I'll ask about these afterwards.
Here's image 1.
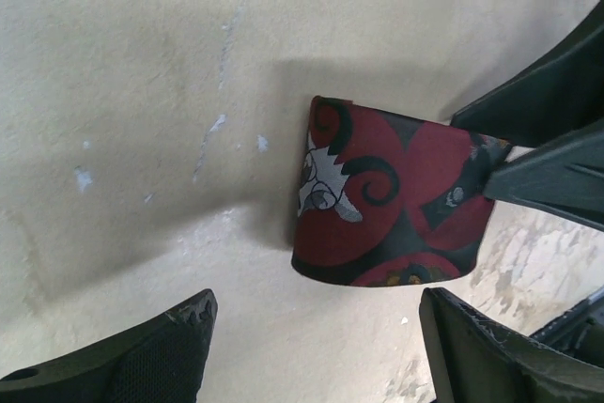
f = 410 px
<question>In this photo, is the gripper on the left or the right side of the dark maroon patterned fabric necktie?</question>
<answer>left</answer>
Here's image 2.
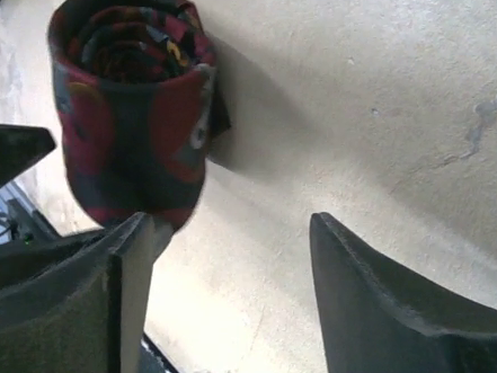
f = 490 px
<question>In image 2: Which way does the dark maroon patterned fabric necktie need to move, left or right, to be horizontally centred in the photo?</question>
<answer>right</answer>
